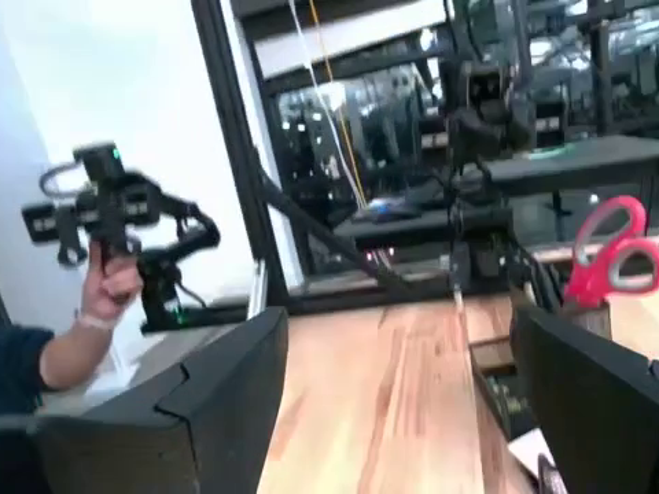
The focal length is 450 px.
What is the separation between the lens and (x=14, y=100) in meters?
1.868

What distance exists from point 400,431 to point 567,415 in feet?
1.189

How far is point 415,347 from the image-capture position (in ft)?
1.874

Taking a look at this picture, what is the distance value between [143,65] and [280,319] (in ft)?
7.798

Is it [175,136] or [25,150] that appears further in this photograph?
[175,136]

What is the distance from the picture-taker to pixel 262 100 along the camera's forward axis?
322.4 centimetres

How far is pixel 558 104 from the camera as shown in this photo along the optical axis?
0.519m

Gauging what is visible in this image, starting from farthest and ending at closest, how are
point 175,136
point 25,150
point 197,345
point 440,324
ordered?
point 175,136 > point 25,150 > point 197,345 > point 440,324

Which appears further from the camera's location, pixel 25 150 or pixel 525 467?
pixel 25 150

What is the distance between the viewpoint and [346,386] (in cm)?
51.5

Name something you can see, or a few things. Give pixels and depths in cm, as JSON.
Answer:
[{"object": "red-handled scissors", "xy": [618, 253], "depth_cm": 33.9}]

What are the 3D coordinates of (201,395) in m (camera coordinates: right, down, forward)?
(-0.018, 0.021, 0.065)

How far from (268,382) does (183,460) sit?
0.033 m

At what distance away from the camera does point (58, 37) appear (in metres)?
1.959

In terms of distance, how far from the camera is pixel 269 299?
0.752 metres

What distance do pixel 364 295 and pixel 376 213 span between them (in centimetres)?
43.2

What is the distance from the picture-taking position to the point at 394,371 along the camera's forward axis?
0.525 metres

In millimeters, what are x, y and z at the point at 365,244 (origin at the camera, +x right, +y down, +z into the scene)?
(91, -5, 1095)
